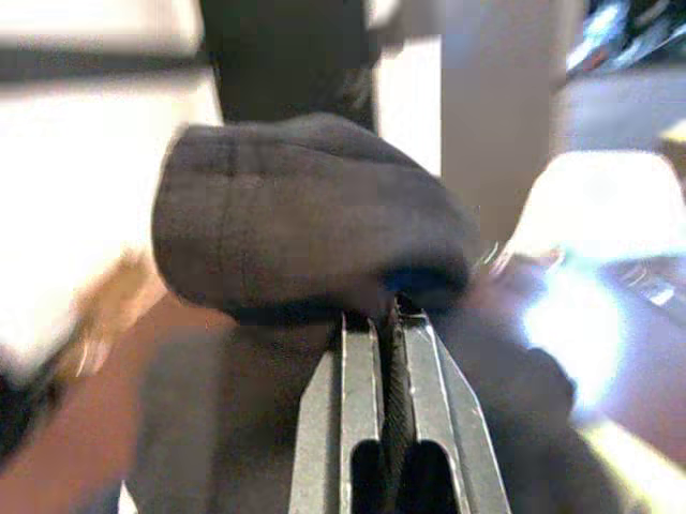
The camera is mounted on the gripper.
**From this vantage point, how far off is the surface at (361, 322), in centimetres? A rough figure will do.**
I'd estimate 9cm.

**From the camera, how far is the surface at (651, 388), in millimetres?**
Maybe 387mm.

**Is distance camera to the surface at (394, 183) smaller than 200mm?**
yes

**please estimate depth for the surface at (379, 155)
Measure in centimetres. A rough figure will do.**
Roughly 11cm.

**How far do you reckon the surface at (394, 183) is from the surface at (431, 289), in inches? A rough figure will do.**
Around 1in, point to point.

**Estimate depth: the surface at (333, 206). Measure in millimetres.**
About 101mm from the camera.

